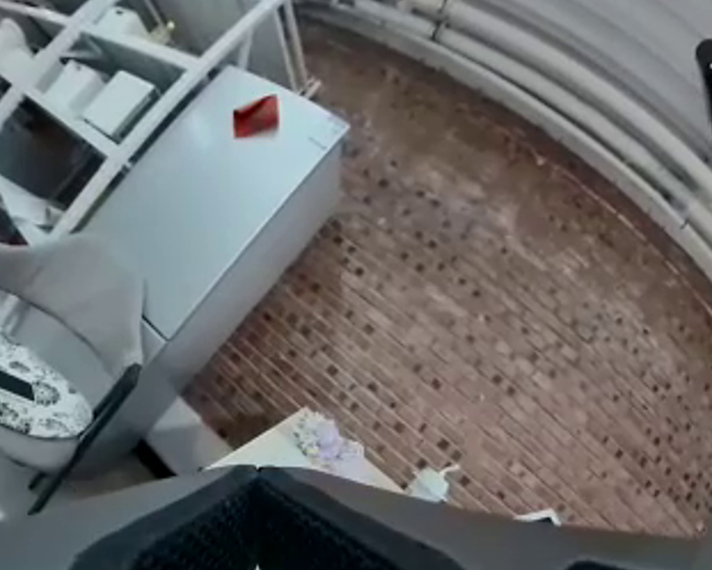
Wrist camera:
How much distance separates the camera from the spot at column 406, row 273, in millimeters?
About 1658 mm.
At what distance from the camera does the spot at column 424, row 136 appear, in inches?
About 72.0 in.
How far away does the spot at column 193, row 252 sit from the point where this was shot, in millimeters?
About 962 mm.
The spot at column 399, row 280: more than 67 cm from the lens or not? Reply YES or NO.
YES.
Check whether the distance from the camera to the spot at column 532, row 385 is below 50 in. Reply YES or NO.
NO.
